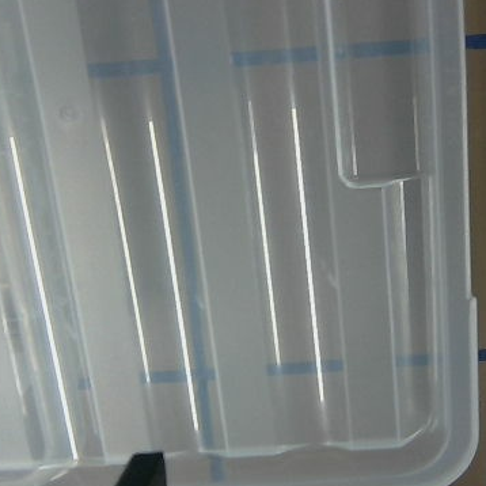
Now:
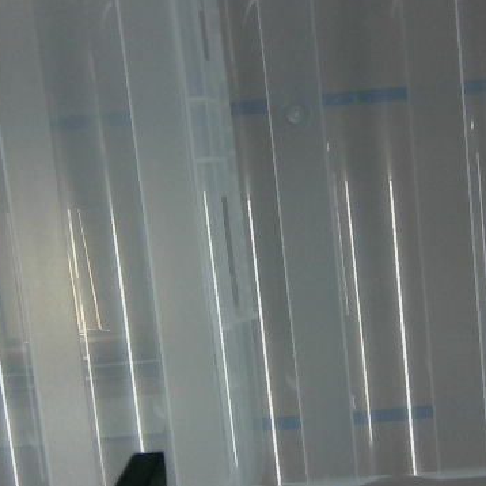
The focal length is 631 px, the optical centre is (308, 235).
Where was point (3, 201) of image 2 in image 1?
out of view
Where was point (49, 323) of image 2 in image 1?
out of view
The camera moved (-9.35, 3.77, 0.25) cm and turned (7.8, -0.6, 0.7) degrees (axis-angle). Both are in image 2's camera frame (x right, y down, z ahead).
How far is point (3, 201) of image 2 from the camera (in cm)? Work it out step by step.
Match in image 1: out of view, so can't triangulate
Estimated depth ≈ 29.2 cm
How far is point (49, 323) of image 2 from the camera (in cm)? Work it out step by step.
Match in image 1: out of view, so can't triangulate
Estimated depth ≈ 29.8 cm
